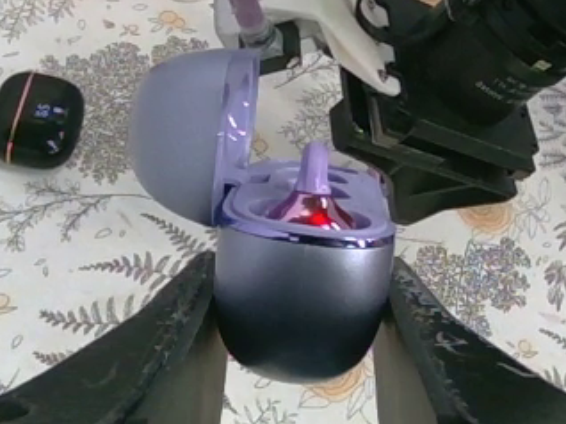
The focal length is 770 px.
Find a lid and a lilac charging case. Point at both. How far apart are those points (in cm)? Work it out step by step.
Lid: pixel (198, 91), depth: about 11.0 cm
Lilac charging case: pixel (303, 275), depth: about 10.8 cm
Difference across the image: about 3.0 cm
Depth difference = 11.0 - 10.8 = 0.2 cm
Distance = sqrt(difference across the image^2 + depth difference^2) = sqrt(3.0^2 + 0.2^2) = 3.0 cm
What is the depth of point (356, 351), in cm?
11.6
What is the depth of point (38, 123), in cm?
38.2
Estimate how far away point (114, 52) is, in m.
0.446
